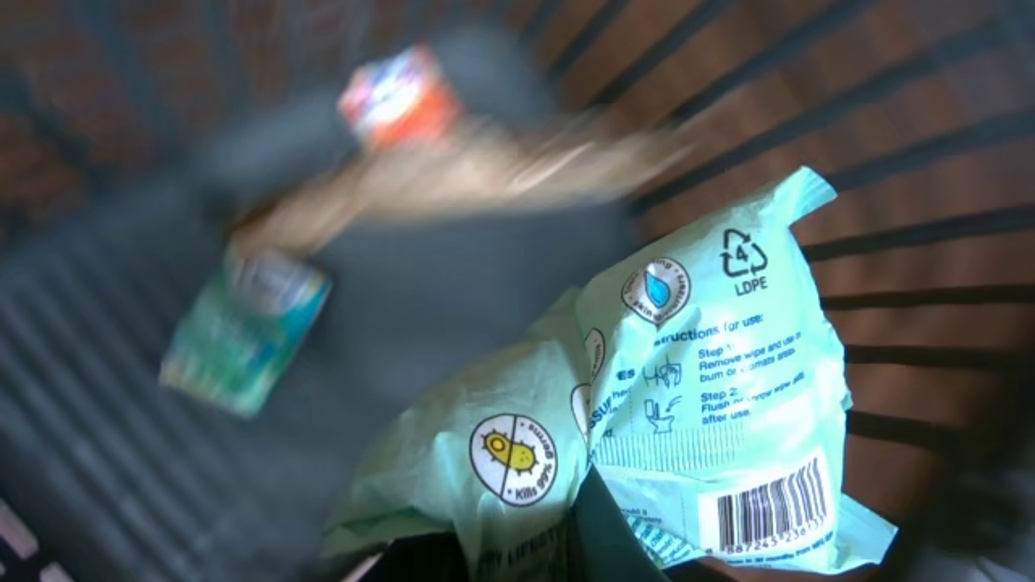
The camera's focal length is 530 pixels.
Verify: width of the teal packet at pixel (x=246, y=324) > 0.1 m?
No.
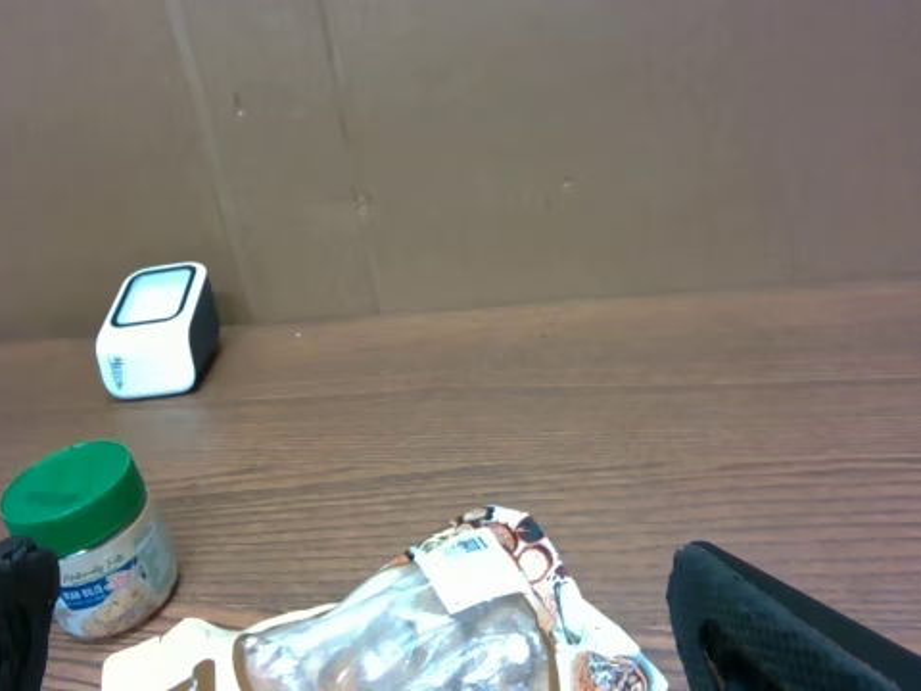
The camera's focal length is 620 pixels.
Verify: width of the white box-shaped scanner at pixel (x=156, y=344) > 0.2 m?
No.
